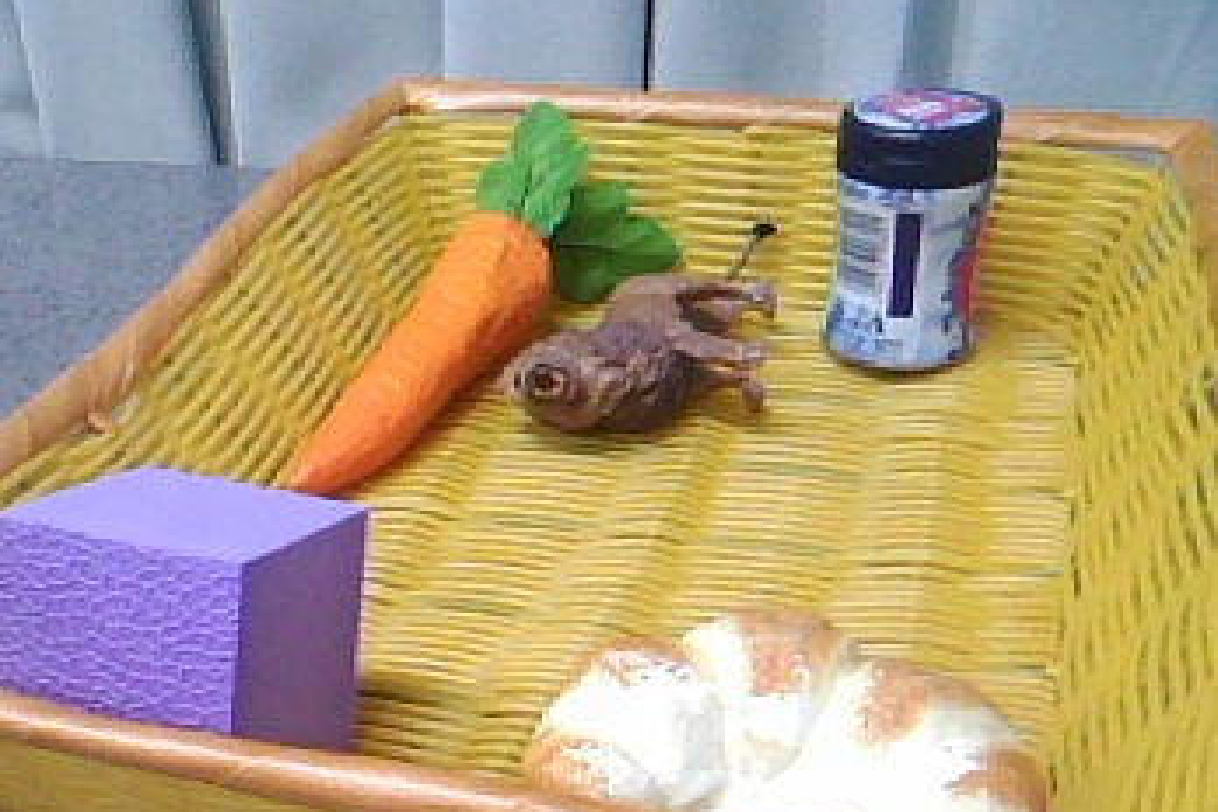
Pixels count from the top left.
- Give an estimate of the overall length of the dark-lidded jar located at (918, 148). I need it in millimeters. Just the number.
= 85
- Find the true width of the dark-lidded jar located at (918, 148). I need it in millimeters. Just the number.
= 41
